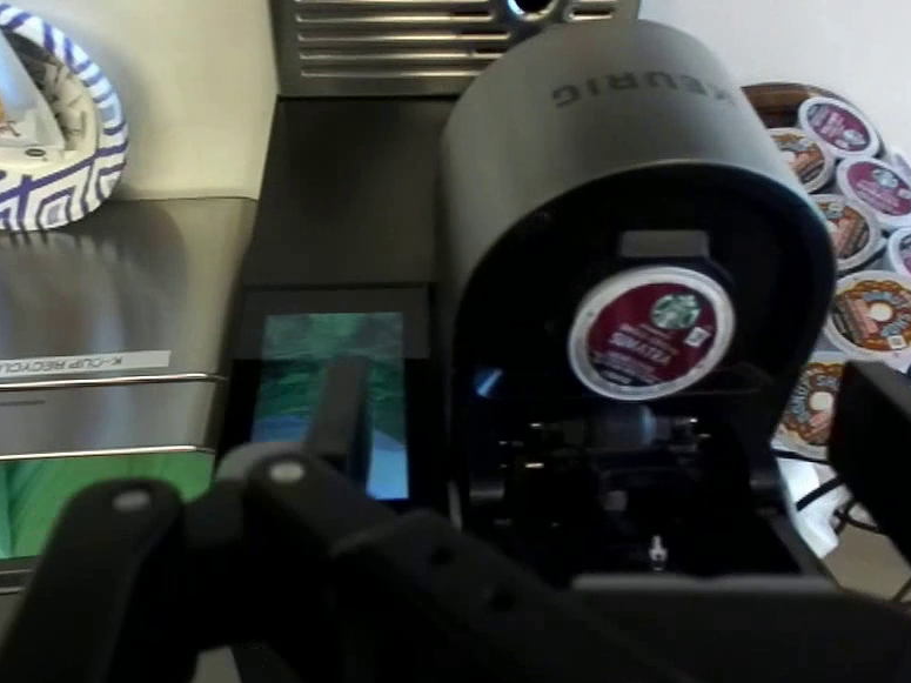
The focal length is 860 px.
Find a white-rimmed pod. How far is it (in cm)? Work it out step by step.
Pixel: (654, 333)
Endpoints: (567, 352), (733, 314)
Size in pixels = √((733 - 567)² + (352 - 314)²) = 170 px
Actual size ≈ 5.1 cm
Depth = focal length × actual size / size in pixels = 860 × 5.1 / 170 = 25.8 cm
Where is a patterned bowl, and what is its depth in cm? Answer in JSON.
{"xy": [96, 95], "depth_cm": 48.5}
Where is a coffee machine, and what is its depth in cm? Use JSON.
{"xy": [349, 185], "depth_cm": 42.6}
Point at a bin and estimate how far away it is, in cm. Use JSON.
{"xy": [67, 314], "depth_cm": 49.3}
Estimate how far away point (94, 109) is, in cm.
52.5
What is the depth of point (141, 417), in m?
0.43
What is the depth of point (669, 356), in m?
0.27
